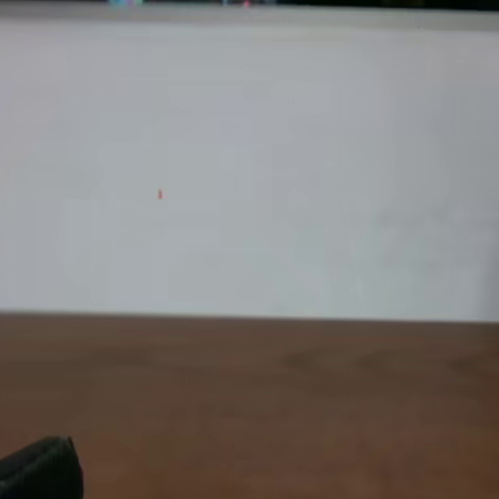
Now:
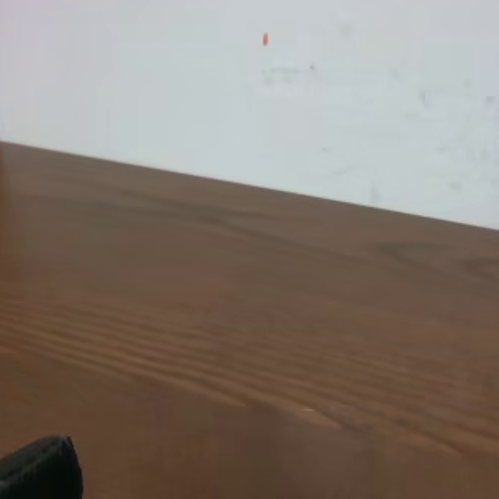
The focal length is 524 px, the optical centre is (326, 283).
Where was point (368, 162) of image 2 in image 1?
[267, 281]
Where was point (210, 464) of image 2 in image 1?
out of view
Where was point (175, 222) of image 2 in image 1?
[101, 368]
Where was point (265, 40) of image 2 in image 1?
[160, 195]
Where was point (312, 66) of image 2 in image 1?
[204, 211]
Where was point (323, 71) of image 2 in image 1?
[215, 214]
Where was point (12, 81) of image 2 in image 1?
out of view
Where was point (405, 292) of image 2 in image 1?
[311, 401]
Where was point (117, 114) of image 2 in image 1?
[33, 270]
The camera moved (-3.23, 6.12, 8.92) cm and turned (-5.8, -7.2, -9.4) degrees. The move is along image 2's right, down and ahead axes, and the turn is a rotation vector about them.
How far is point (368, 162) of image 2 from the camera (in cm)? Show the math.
In image 1: (267, 281)
Lens distortion: small
Corrected for the turn = (267, 281) rotated by (5.8, 7.2, 9.4) degrees = (338, 224)
Shift in y = 224 - 162 = 62 px
Pixels from centre = 224 - 283 = -59 px
Depth = (focal length * move down - pixels from centre * move ahead) / shift = (524 * 6.12 - (-59) * 8.92) / 62 = (3206.88 - (-526.28)) / 62 = 3733.16 / 62 = 60.2 cm
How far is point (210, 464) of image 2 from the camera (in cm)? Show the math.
In image 1: out of view, so can't triangulate
Estimated depth: about 29.0 cm
